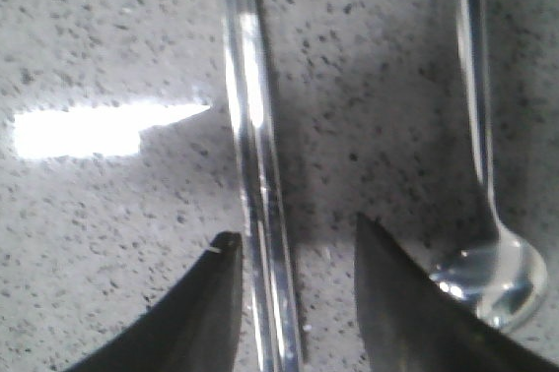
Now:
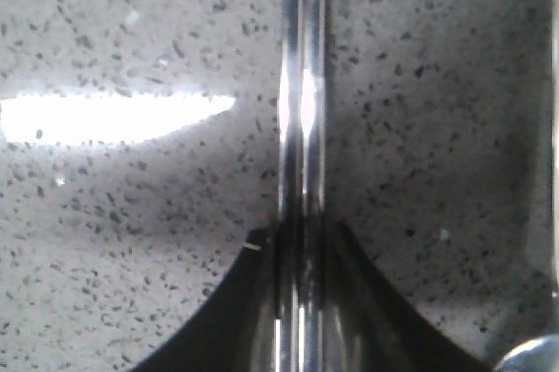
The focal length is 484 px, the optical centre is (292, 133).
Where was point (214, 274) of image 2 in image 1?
[185, 202]
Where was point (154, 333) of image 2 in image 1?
[137, 258]
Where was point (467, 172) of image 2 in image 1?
[398, 99]
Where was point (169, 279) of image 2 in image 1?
[146, 209]
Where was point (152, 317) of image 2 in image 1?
[134, 244]
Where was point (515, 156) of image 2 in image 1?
[438, 83]
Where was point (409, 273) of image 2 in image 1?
[356, 194]
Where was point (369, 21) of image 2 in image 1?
out of view
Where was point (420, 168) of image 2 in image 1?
[357, 97]
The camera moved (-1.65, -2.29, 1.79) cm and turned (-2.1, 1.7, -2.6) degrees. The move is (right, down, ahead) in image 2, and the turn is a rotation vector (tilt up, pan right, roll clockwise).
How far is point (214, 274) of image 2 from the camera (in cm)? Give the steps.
In image 1: (185, 202)
Lens distortion: small
With the camera's turn undone = (185, 202) rotated by (2.1, -1.7, 2.6) degrees = (168, 179)
Parallax in y = 179 - 274 = -95 px
Pixels from centre = 179 - 133 = 46 px
Depth = (focal length * move down - pixels from centre * move ahead) / parallax = (484 * (-2.29) - 46 * 1.79) / (-95) = (-1108.36 - 82.34) / (-95) = -1190.7 / (-95) = 12.5 cm
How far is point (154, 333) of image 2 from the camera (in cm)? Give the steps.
In image 1: (137, 258)
Lens distortion: small
With the camera's turn undone = (137, 258) rotated by (2.1, -1.7, 2.6) degrees = (117, 233)
Parallax in y = 233 - 333 = -100 px
Pixels from centre = 233 - 133 = 100 px
Depth = (focal length * move down - pixels from centre * move ahead) / parallax = (484 * (-2.29) - 100 * 1.79) / (-100) = (-1108.36 - 179) / (-100) = -1287.36 / (-100) = 12.9 cm
